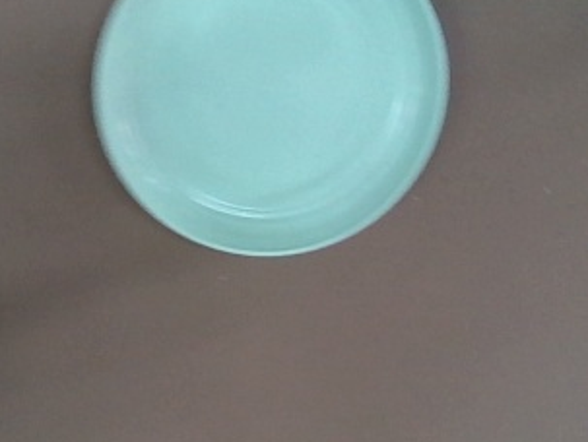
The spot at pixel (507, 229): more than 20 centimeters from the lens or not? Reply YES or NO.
YES
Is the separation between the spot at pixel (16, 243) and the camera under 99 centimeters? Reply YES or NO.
YES
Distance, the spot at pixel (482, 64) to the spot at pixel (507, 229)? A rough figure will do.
11 centimeters or so.
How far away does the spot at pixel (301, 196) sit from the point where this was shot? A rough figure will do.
Its depth is about 47 centimeters.
